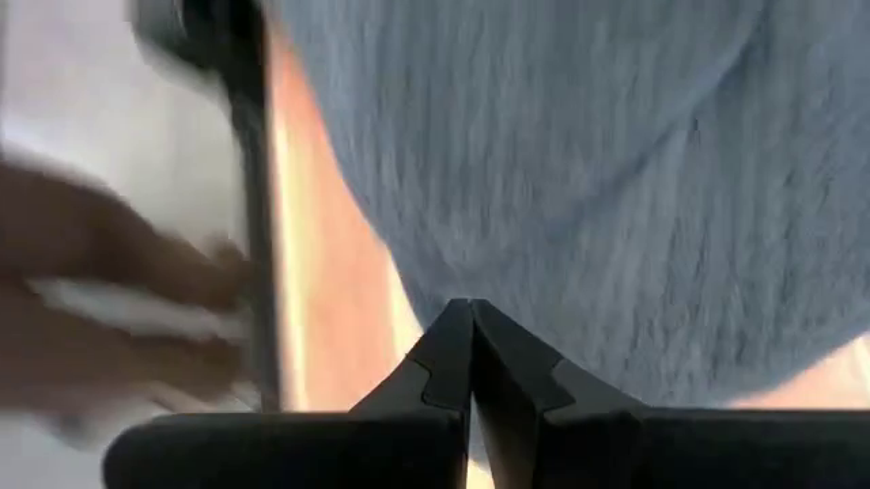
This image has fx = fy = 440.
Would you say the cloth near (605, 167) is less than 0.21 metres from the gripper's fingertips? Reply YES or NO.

YES

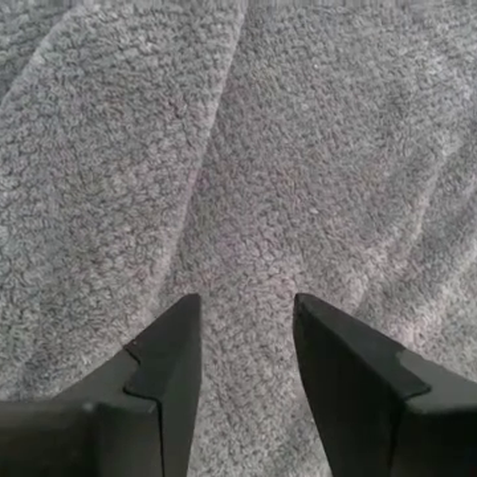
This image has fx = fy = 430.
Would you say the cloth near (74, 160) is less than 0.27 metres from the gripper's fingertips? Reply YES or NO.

YES

